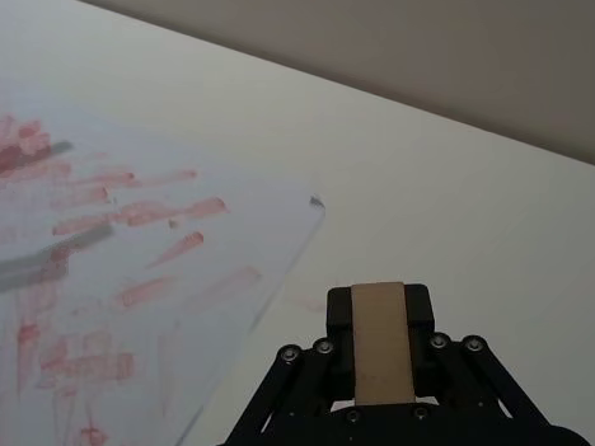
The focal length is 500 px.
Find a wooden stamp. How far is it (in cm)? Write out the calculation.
Location: (379, 343)
Opposite edges: (353, 345), (408, 342)
Span in the image = √((408 - 353)² + (345 - 342)²) = 55 px
Actual span ≈ 1.6 cm
Distance = focal length × actual span / span in the image = 500 × 1.6 / 55 = 14.5 cm
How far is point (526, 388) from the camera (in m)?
0.24
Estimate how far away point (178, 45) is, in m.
0.41
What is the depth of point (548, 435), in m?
0.10
